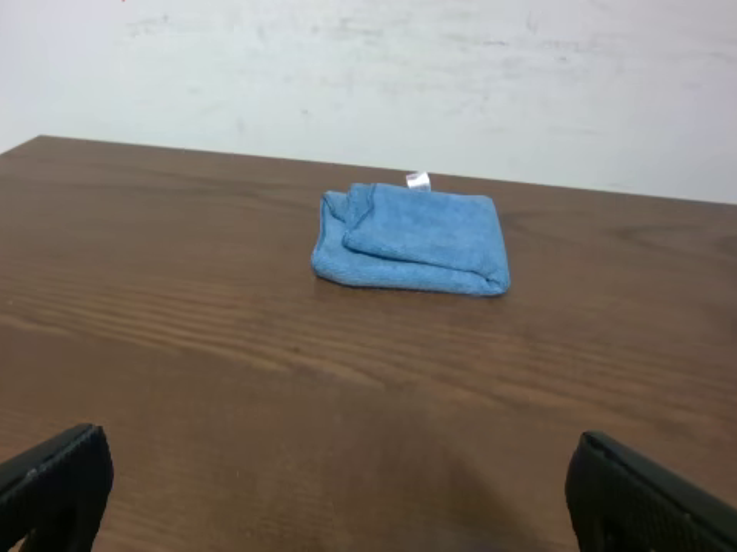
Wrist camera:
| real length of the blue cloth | 15cm. |
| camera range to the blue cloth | 42cm. |
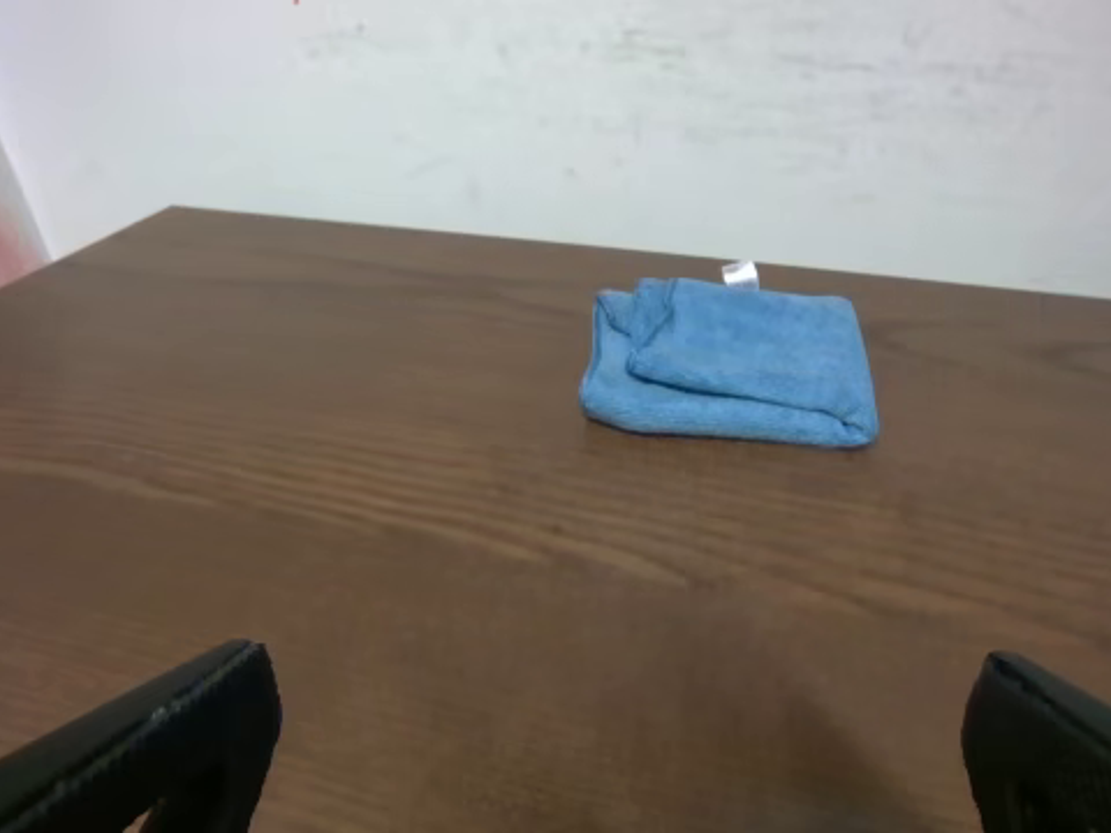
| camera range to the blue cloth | 42cm. |
